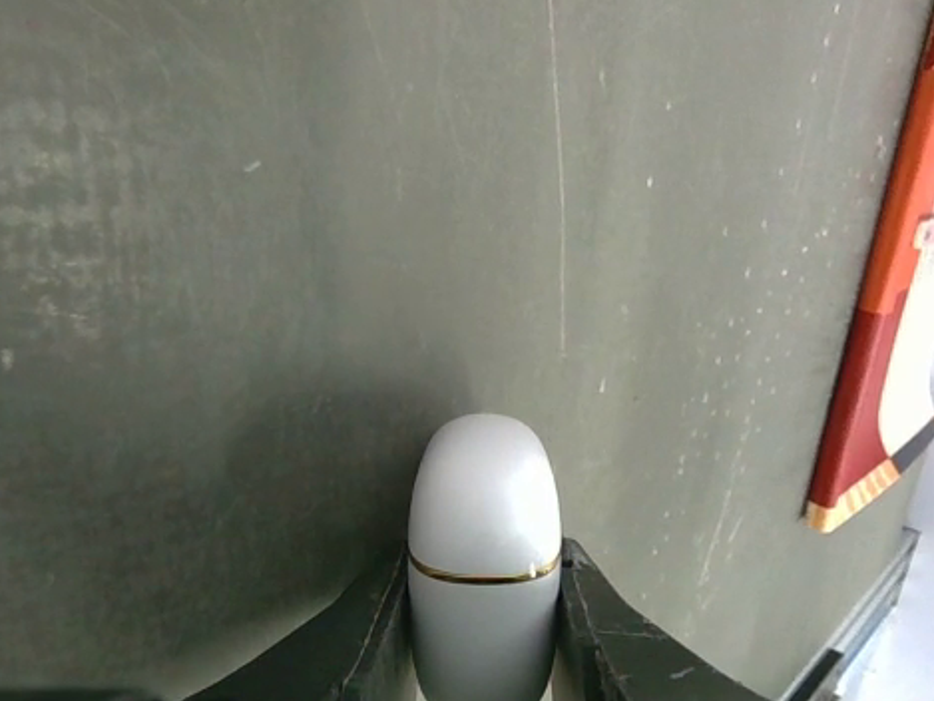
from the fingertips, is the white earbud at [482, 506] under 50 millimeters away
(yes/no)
yes
